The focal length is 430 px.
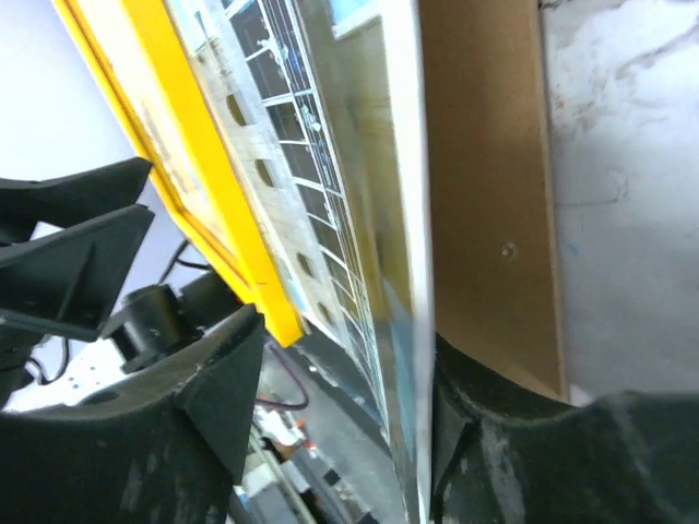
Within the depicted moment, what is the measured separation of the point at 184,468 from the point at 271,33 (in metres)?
0.138

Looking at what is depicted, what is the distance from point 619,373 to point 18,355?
352 millimetres

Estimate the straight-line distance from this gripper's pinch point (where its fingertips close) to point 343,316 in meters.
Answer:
0.089

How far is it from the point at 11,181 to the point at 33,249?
0.380 ft

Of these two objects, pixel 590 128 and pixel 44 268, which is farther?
pixel 44 268

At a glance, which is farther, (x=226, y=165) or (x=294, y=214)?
(x=226, y=165)

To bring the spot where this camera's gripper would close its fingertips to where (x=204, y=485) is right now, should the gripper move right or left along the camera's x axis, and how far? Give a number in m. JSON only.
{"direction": "left", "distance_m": 0.023}

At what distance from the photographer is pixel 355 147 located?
0.454 ft

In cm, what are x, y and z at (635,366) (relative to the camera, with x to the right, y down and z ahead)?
(7.1, 2.5, 10.6)

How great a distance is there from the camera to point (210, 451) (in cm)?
8.5

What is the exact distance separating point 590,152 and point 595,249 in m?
0.024

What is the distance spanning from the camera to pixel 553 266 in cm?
10.7

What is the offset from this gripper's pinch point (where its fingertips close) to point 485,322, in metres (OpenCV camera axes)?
(0.050, 0.000, -0.005)

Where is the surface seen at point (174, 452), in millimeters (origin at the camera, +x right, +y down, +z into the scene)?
(-30, 31, 70)

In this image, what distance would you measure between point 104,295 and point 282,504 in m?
2.153

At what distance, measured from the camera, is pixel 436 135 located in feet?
0.378

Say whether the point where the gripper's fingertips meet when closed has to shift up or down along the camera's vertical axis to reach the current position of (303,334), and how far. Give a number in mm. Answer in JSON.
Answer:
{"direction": "down", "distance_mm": 41}

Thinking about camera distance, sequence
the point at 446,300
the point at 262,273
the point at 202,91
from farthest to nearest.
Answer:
the point at 262,273 > the point at 202,91 > the point at 446,300

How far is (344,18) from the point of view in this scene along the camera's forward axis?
111 millimetres

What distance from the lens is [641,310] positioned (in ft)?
0.315

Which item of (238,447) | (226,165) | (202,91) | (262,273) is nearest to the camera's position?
(238,447)

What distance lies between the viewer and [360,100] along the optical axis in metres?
0.123

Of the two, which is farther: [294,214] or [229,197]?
[229,197]

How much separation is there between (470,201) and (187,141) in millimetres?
201

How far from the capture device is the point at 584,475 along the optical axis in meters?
0.036

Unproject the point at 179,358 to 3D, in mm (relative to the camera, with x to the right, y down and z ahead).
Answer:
(-40, 22, 98)

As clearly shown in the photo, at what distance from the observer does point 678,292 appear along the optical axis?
87 mm
